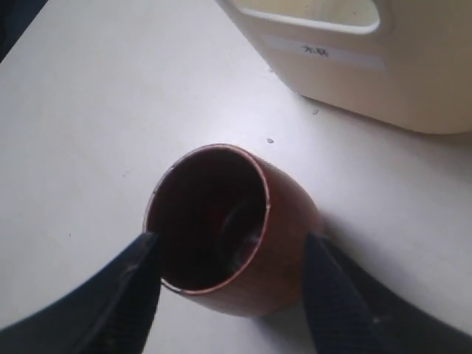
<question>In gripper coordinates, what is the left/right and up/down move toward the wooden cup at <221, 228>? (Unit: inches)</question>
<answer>Left: 0.2 inches and down: 1.5 inches.</answer>
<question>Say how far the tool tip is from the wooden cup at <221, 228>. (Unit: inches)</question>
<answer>3.6 inches.</answer>
